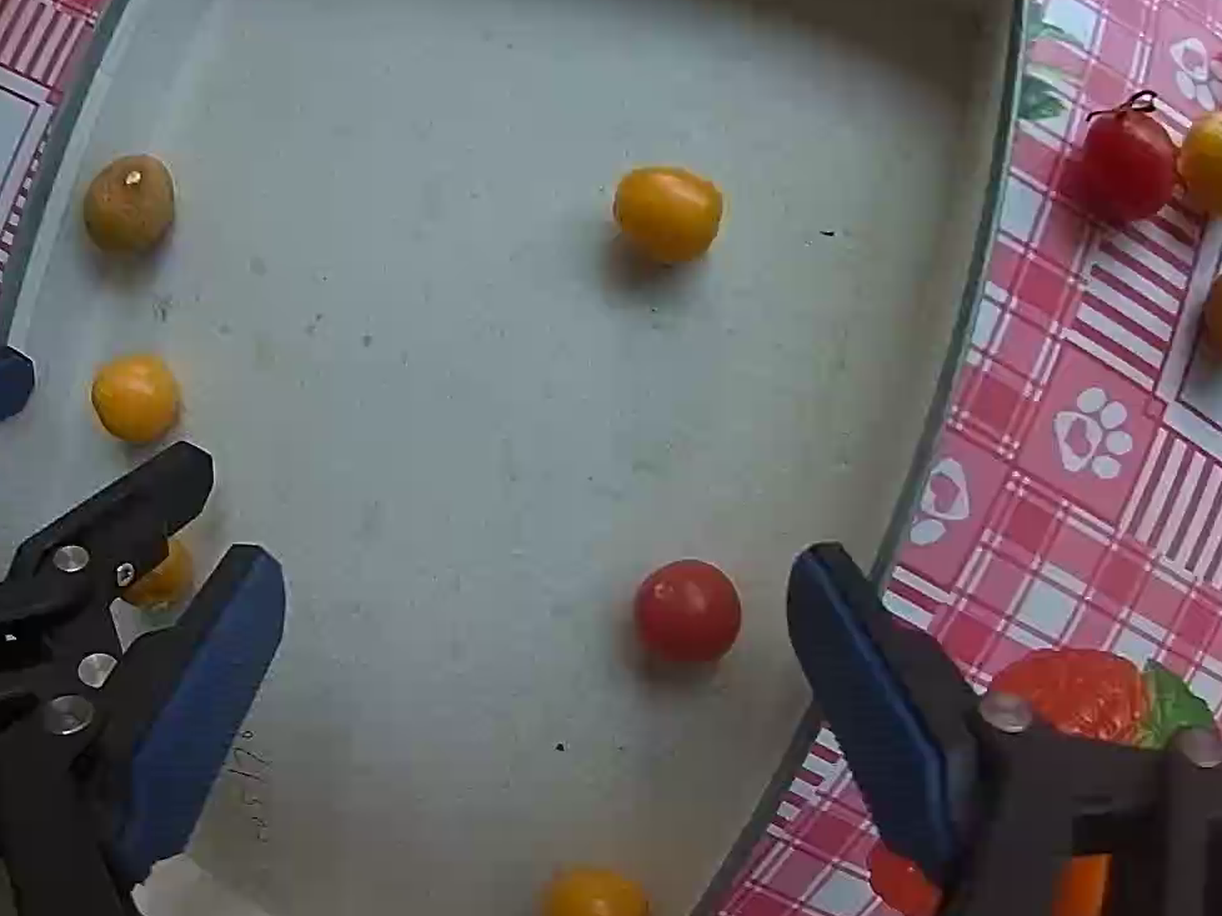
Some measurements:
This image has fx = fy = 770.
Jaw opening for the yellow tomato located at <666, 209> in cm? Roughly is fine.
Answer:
I'd say 2 cm.
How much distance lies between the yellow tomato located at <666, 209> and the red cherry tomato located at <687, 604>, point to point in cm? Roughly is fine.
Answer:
Estimated: 7 cm.
